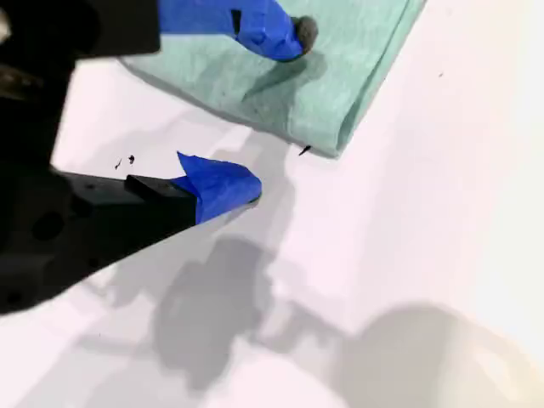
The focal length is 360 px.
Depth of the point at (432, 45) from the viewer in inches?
approx. 4.8 inches

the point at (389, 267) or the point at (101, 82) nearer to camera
the point at (389, 267)

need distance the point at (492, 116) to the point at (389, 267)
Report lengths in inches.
approx. 2.3 inches

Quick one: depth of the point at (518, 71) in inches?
approx. 4.4 inches

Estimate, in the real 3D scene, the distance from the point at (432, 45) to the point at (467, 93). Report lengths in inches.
approx. 0.8 inches

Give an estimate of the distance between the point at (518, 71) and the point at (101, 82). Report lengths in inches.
approx. 6.4 inches

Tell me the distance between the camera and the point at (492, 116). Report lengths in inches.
approx. 4.4 inches

